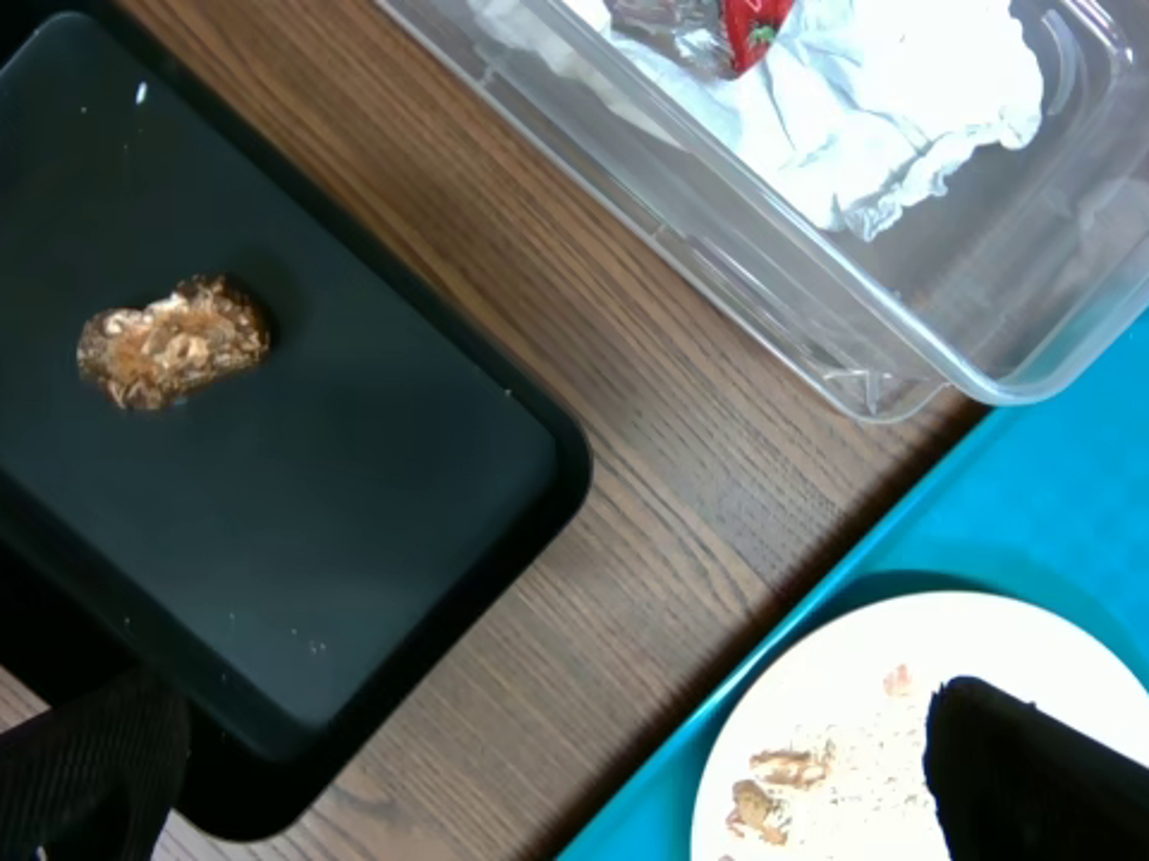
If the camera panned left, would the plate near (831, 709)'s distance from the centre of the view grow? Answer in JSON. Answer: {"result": "yes"}
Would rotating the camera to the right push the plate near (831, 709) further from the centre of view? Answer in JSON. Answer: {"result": "no"}
